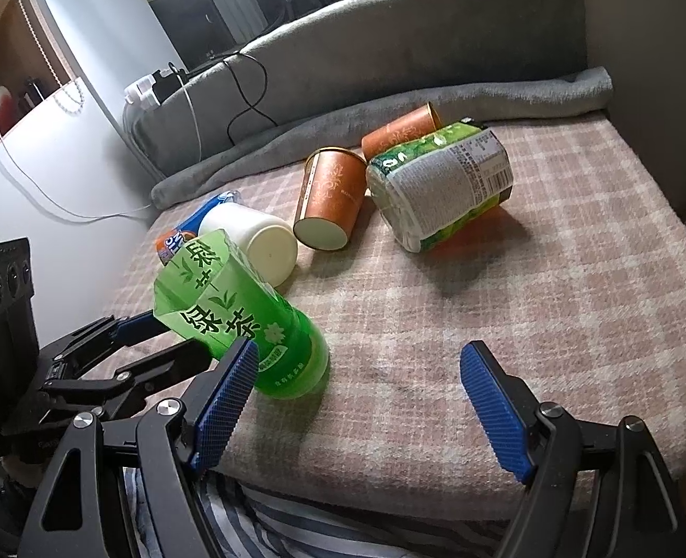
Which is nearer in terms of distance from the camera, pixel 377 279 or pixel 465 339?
pixel 465 339

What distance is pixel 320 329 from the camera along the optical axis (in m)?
0.258

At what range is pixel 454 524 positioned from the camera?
173mm

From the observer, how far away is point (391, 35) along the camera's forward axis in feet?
1.074

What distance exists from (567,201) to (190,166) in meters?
0.662

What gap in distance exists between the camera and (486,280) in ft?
0.723

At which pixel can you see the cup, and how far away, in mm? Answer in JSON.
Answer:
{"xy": [245, 326], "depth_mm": 171}

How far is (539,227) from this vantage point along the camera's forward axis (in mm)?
227

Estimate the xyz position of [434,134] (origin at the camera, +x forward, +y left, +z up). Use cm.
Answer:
(22.6, -7.1, 11.2)

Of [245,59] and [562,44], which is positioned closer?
[562,44]

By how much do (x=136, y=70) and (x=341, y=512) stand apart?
0.937 m

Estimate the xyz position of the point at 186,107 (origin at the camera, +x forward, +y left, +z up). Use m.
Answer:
(0.478, 0.292, 0.306)

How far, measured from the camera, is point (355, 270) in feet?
0.931

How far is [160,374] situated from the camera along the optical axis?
133 millimetres

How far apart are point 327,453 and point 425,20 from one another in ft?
1.528

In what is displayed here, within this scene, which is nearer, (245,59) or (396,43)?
(396,43)

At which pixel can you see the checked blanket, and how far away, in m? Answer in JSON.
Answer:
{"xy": [564, 294], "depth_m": 0.184}

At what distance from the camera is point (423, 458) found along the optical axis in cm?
16.5

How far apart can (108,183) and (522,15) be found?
81.1 cm
